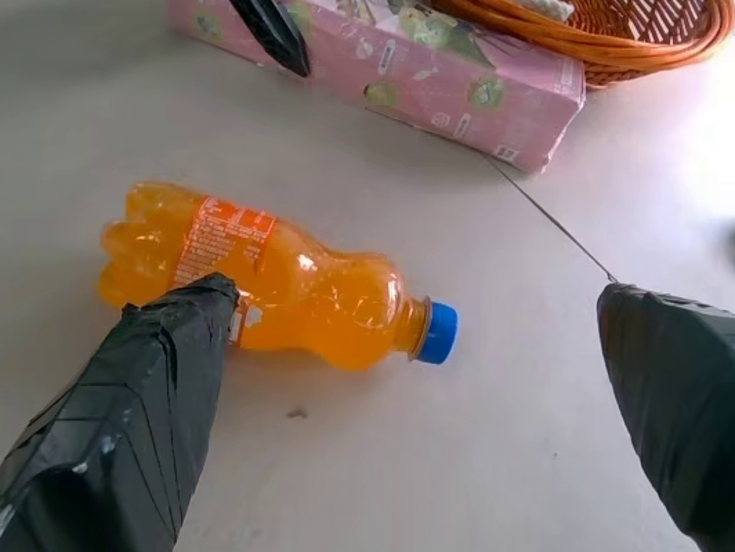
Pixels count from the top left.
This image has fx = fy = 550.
### Checking: how far is the spot at pixel (163, 314) from my camera right now in inches? Return JSON.
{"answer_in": 3.2}

### Ranking the spot at pixel (594, 529) and the spot at pixel (582, 259) by distance from the camera, which comes out farther? Return JSON.
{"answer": "spot at pixel (582, 259)"}

### For this image, determine the depth of the spot at pixel (311, 215). [inches] Return JSON.
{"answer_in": 12.0}

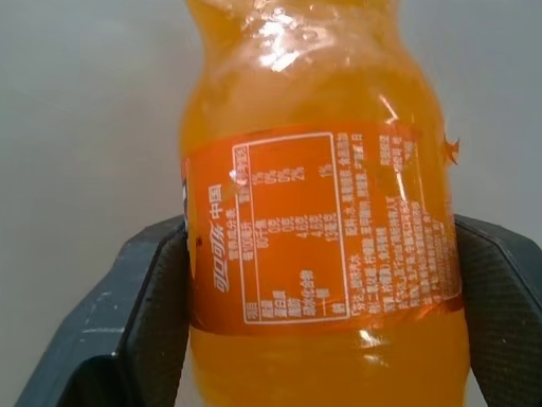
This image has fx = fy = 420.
### Checking: how far is the spot at pixel (512, 357) from my camera right now in inches? Return JSON.
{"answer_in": 2.6}

### For this image, determine the depth of the spot at pixel (397, 227). [inches] Return JSON.
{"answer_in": 2.8}

